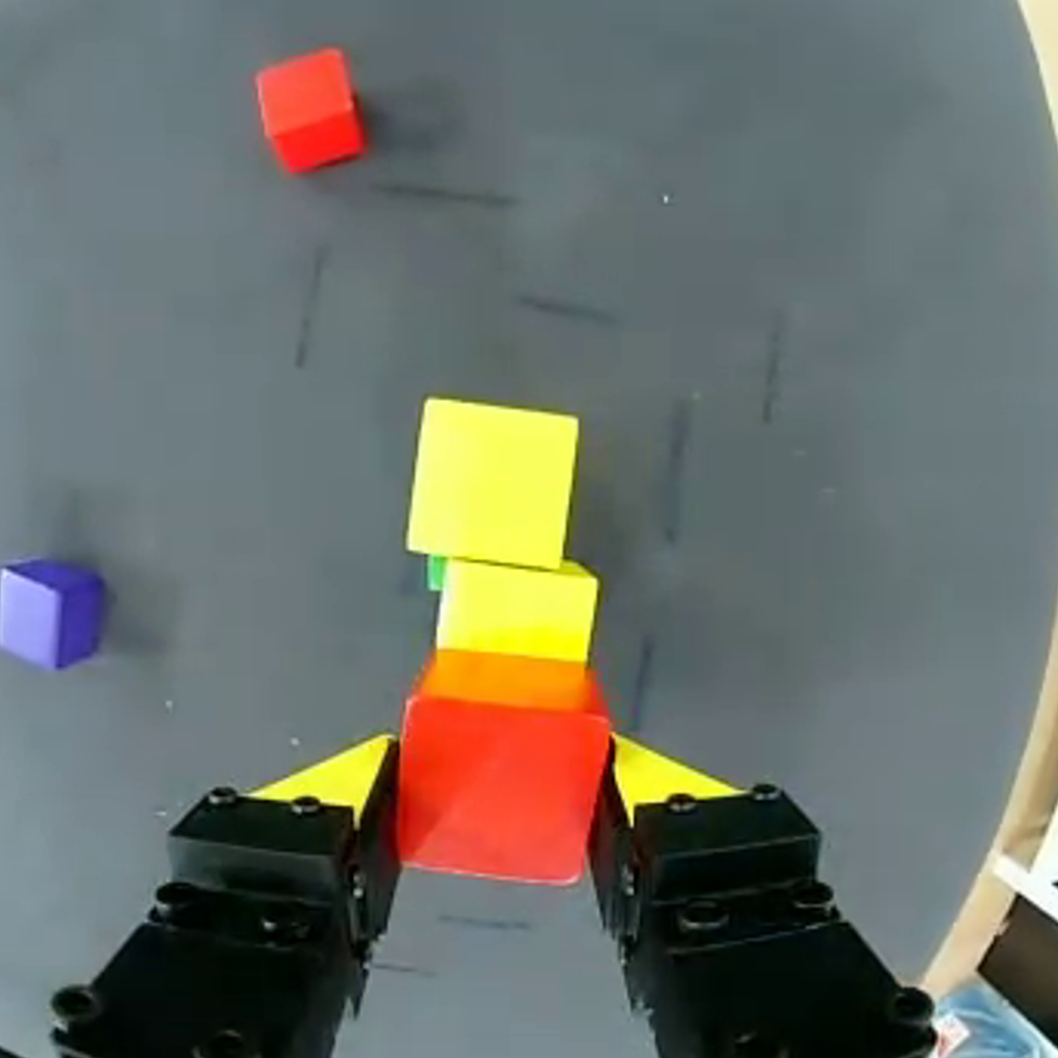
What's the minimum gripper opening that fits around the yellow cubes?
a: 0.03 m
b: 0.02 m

a

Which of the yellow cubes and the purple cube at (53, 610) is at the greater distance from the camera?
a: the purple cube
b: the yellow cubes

a

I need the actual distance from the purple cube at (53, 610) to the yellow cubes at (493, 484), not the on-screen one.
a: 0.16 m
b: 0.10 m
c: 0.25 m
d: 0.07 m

a

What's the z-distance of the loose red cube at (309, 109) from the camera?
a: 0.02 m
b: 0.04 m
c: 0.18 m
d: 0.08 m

c

